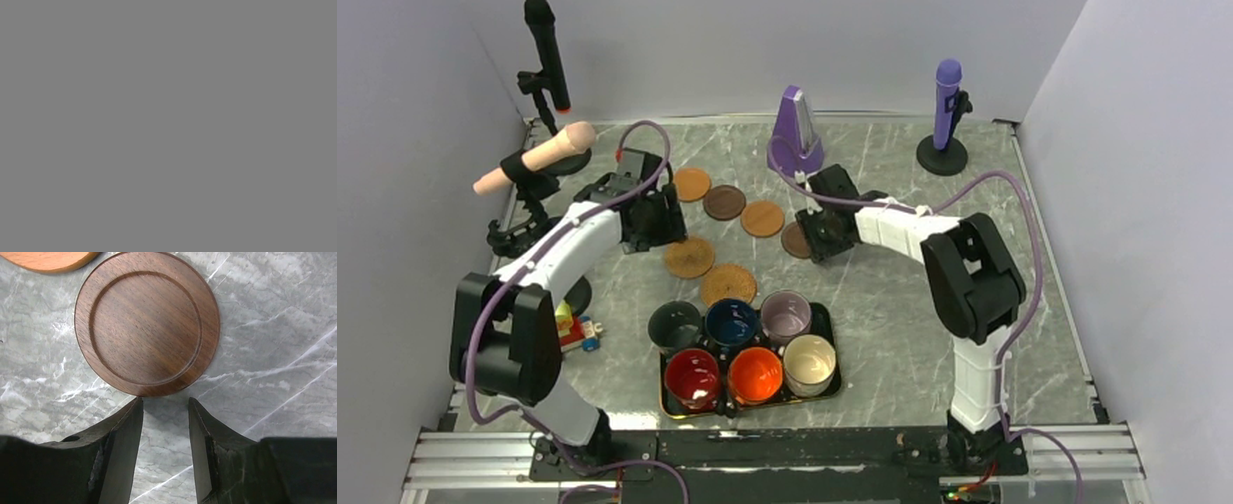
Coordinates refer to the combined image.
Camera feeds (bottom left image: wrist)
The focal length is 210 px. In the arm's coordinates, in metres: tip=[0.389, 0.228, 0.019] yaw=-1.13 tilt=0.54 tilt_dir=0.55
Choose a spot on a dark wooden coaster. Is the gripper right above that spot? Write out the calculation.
Dark wooden coaster: at (147, 322)
Spot straight below the gripper: (165, 401)
Offset right in the picture ≈ -0.008 m
Offset up in the picture ≈ 0.057 m
Picture right, in the arm's axes = (cos(yaw), sin(yaw)) = (cos(-1.13), sin(-1.13)) = (0.427, -0.904)
Picture up, in the arm's axes = (-sin(yaw), cos(yaw)) = (0.904, 0.427)
Move = offset right · picture right + offset up · picture up = -0.008 · (0.427, -0.904) + 0.057 · (0.904, 0.427) = (0.048, 0.032) m
Target = tip + move = (0.389, 0.228) + (0.048, 0.032) = (0.437, 0.260) m
Length of the move = √(0.048² + 0.032²) = 0.058 m
Lined up (within 0.02 m)? 0.058 ≥ 0.02, so no
